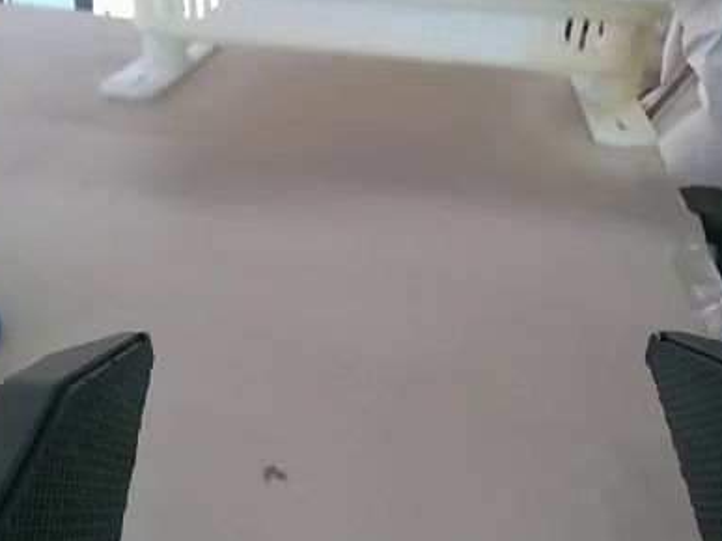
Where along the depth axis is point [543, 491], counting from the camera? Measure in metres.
0.229 meters

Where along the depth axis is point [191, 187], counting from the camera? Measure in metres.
0.411 meters

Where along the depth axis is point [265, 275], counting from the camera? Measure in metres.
0.333 meters

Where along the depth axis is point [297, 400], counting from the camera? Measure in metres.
0.260 meters

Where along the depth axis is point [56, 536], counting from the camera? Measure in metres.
0.069 meters

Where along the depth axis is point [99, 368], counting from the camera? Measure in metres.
0.085 meters

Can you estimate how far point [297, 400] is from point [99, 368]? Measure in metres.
0.179 meters

